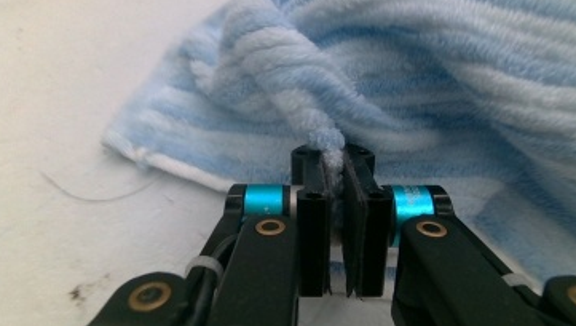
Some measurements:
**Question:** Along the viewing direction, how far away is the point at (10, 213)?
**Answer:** Around 13.0 centimeters.

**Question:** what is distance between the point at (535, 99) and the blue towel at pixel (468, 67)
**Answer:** Around 1.7 centimeters.

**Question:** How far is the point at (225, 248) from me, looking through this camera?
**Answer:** Around 7.4 centimeters.

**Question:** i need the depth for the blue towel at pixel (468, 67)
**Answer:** Around 8.5 centimeters.

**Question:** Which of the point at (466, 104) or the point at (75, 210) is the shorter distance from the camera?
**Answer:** The point at (466, 104).

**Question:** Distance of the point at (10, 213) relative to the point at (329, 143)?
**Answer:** Around 12.2 centimeters.

